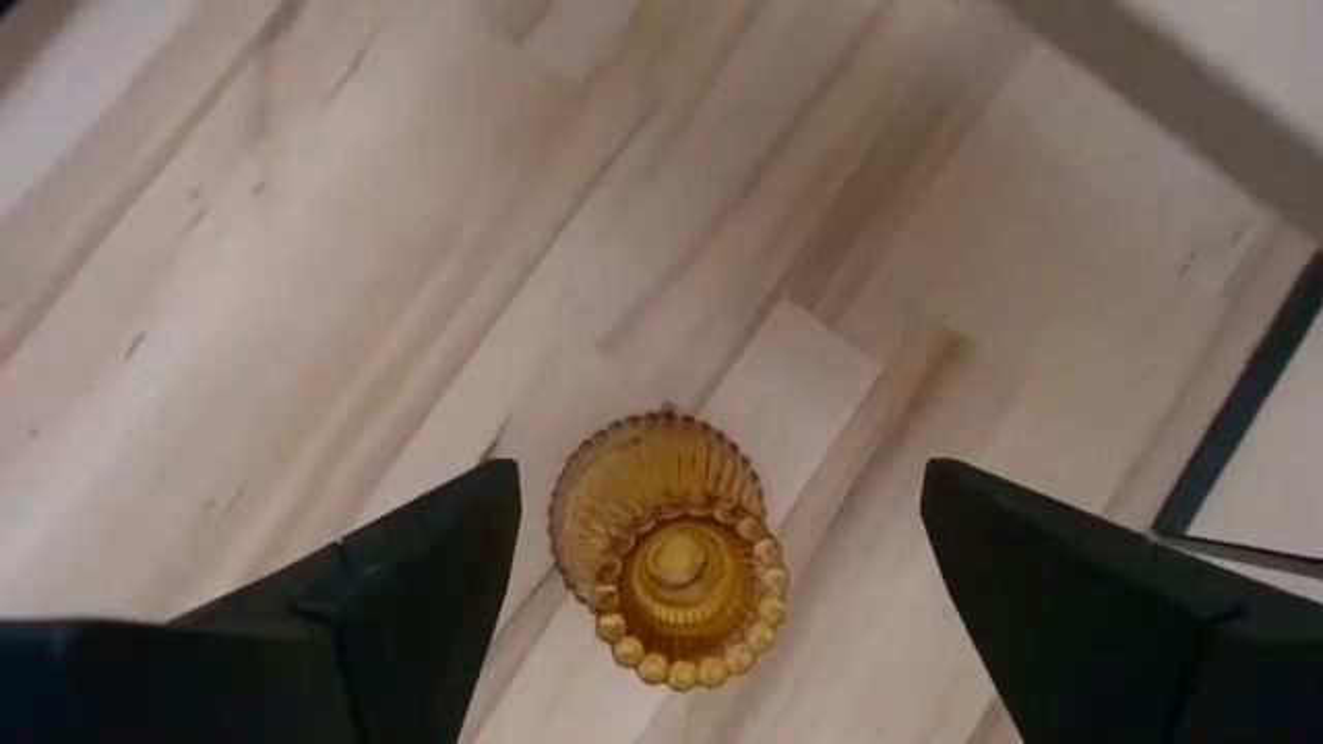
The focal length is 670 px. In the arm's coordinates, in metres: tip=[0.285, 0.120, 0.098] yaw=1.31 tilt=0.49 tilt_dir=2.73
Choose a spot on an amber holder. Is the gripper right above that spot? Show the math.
Amber holder: pixel (666, 546)
Where the gripper would land: (674, 483)
Offset right in the image ≈ -0.008 m
Offset up in the image ≈ -0.012 m
Image right, in the arm's axes = (cos(yaw), sin(yaw)) = (cos(1.31), sin(1.31)) = (0.258, 0.966)
Image up, in the arm's axes = (-sin(yaw), cos(yaw)) = (-0.966, 0.258)
Move = offset right × image right + offset up × image up = -0.008 × (0.258, 0.966) + (-0.012) × (-0.966, 0.258) = (0.010, -0.011) m
New position = tip + move = (0.285, 0.120) + (0.010, -0.011) = (0.295, 0.109) m
Length of the move = √(0.010² + (-0.011)²) = 0.015 m
Lined up (within 0.02 m)? 0.015 < 0.02, so yes
